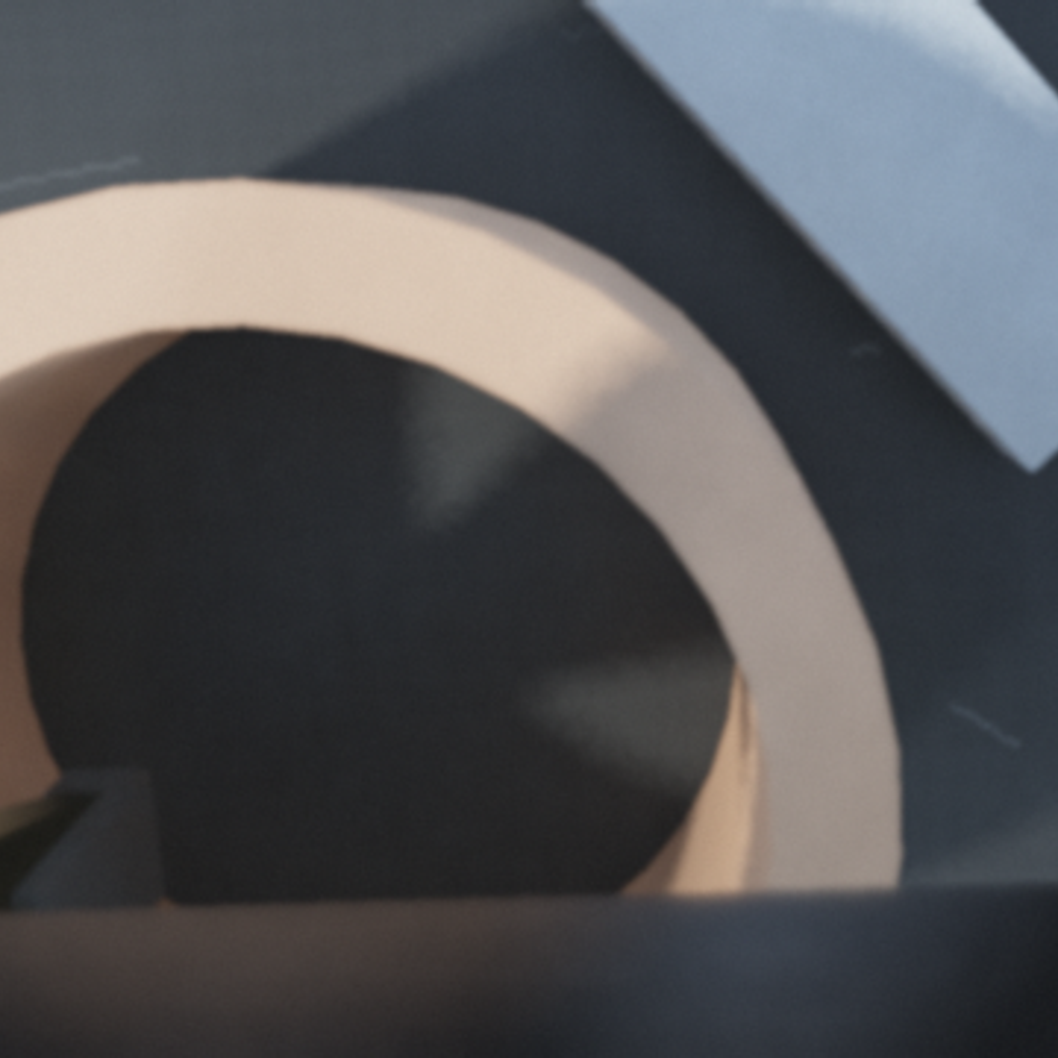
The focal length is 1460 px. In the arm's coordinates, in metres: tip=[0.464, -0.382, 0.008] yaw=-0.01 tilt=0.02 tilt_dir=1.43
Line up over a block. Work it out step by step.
Block: pixel (938, 195)
Spot straight below the gripper: (677, 734)
Error right in the image ~ 0.025 m
Error up in the image ~ 0.056 m
Image right, in the arm's axes = (cos(yaw), sin(yaw)) = (cos(-0.01), sin(-0.01)) = (1.000, -0.010)
Image up, in the arm's axes = (-sin(yaw), cos(yaw)) = (0.010, 1.000)
Move = error right * image right + error up * image up = 0.025 * (1.000, -0.010) + 0.056 * (0.010, 1.000) = (0.026, 0.056) m
Goal = tip + move = (0.464, -0.382) + (0.026, 0.056) = (0.490, -0.326) m
Distance to move = sqrt(0.026**2 + 0.056**2) = 0.062 m
Lined up to begin with (within 0.02 m)? 0.062 >= 0.02, so no
